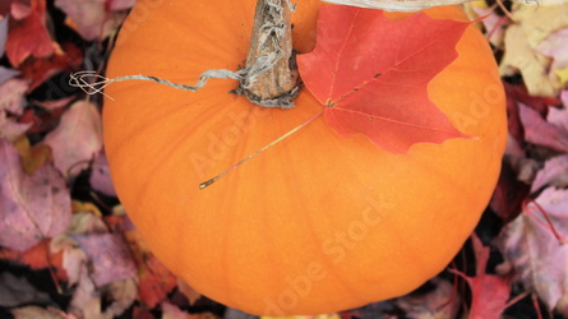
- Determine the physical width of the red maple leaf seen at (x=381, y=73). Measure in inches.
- approximately 3.7 in
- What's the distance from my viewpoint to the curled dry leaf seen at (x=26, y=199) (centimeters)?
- approximately 62.9 cm
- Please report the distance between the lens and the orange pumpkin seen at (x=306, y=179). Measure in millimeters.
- approximately 478 mm
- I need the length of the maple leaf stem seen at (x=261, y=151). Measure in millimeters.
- approximately 72 mm
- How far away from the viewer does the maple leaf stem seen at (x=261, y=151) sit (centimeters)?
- approximately 45.8 cm
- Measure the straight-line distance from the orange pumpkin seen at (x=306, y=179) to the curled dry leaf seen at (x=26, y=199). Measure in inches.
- approximately 9.6 in
